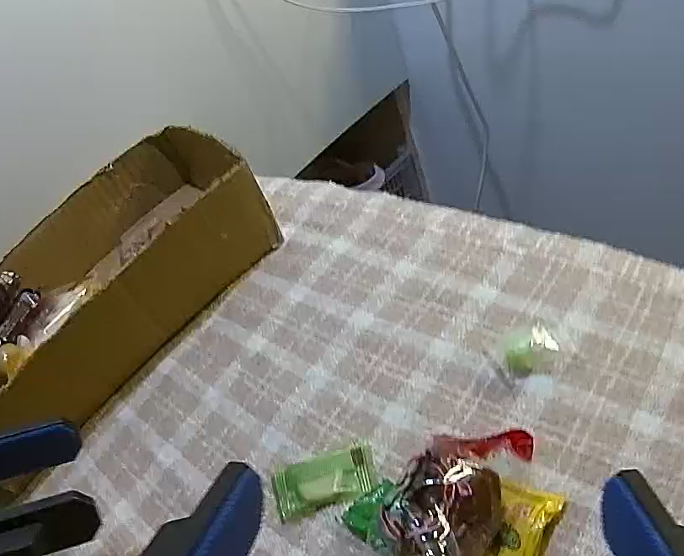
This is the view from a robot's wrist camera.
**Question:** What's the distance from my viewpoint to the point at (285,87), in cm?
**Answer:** 60.7 cm

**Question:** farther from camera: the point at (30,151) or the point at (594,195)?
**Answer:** the point at (594,195)

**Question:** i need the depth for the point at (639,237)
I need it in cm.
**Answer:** 67.6 cm

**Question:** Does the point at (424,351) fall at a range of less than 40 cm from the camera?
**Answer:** yep

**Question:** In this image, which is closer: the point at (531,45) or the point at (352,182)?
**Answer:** the point at (531,45)

